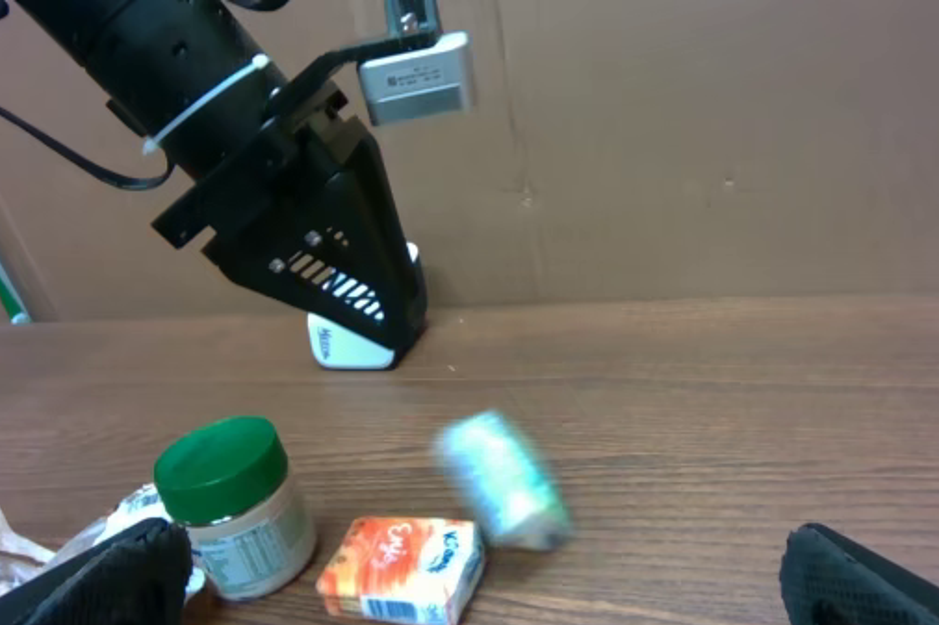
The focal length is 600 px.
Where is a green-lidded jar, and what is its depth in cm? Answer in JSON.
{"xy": [229, 490], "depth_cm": 30.6}
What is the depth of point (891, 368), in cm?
44.6
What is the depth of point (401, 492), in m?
0.406
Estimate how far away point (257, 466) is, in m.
0.314
